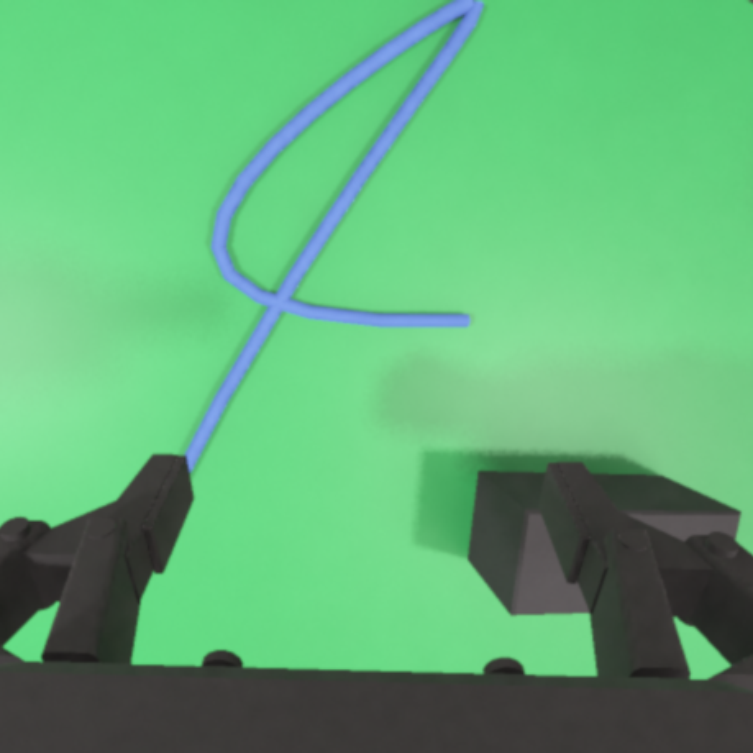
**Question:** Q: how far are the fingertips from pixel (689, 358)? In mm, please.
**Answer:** approx 213 millimeters

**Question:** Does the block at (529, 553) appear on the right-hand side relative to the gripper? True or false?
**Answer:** True.

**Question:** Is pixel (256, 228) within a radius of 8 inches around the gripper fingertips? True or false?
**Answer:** True.

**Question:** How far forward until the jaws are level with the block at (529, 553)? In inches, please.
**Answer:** The block at (529, 553) is 2.3 inches ahead.

